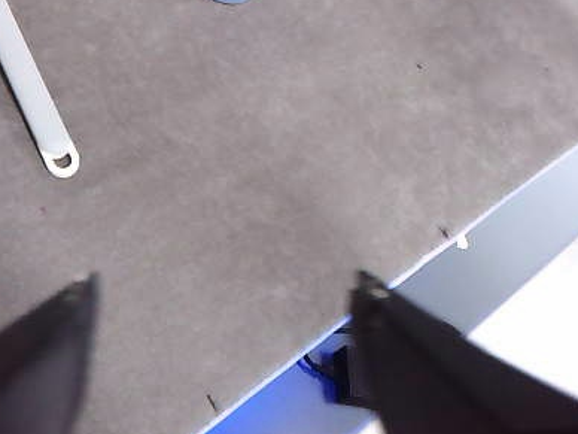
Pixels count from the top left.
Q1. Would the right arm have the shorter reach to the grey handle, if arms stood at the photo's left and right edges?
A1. No.

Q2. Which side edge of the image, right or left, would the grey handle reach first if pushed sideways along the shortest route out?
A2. Left.

